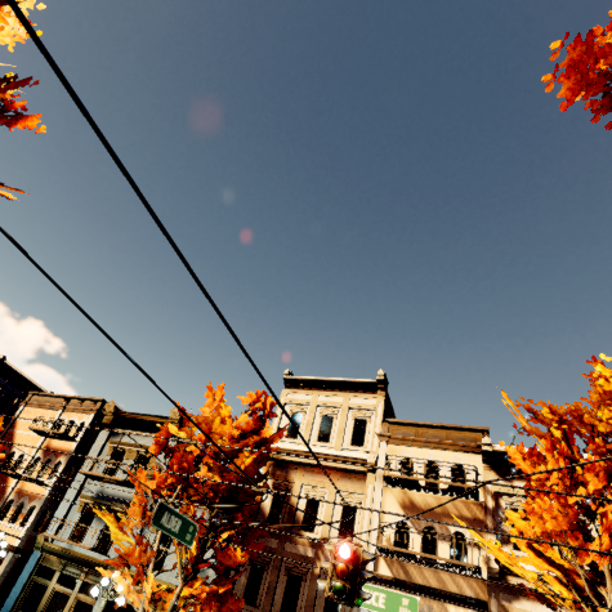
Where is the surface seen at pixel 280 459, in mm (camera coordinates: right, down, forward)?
(-1320, 7141, 19176)

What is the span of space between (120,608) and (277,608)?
297 inches

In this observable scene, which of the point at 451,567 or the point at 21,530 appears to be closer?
the point at 451,567

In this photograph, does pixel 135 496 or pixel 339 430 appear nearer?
pixel 135 496

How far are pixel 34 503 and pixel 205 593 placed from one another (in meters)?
15.1

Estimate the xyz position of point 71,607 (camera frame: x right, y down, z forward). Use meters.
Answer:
(-10.30, 13.15, 17.10)

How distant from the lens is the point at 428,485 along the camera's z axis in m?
17.2

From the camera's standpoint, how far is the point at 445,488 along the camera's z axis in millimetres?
16134

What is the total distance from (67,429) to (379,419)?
1945 centimetres

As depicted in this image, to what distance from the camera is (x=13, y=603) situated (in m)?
17.7

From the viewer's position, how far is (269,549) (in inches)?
657

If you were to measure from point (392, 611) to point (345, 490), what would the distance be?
894 cm

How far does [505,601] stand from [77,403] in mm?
24710

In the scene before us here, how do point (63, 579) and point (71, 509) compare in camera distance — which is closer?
point (63, 579)

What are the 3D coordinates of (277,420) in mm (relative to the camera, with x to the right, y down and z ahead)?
(-1551, 5754, 20643)

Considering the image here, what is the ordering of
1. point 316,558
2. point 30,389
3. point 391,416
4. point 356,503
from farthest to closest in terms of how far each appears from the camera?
point 30,389 > point 391,416 > point 356,503 > point 316,558

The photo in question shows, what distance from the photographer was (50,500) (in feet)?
71.7

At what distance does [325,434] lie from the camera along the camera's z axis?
1963 cm

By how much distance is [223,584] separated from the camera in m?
14.5

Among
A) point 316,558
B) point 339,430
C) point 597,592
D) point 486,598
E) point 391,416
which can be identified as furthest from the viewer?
point 391,416

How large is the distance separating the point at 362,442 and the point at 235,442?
19.3 feet

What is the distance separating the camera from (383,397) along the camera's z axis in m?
19.9

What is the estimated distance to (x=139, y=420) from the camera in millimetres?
22686
